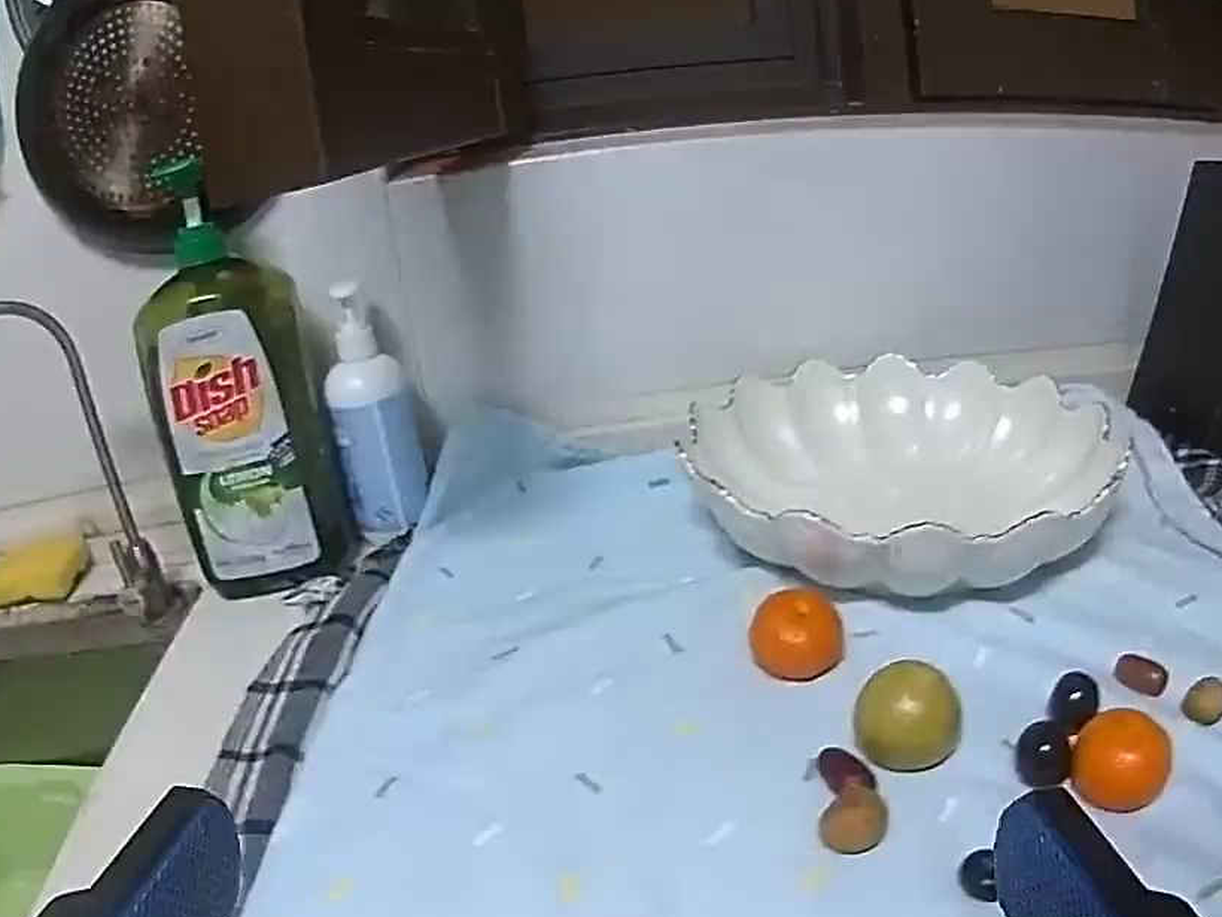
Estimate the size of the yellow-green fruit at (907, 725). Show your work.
Actual size: about 4.7 cm
Opposite edges: (907, 659), (907, 770)
Size in the image = 770 - 659 = 111 px
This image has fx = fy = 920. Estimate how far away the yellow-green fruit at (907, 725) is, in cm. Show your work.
Depth = focal length * actual size / size in the image = 920 * 4.7 / 111 = 39.0 cm
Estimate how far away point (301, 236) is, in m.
0.607
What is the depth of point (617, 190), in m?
0.617
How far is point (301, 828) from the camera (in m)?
0.381
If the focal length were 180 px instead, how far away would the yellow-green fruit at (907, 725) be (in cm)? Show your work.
Depth = focal length * actual size / size in the image = 180 * 4.7 / 111 = 7.6 cm
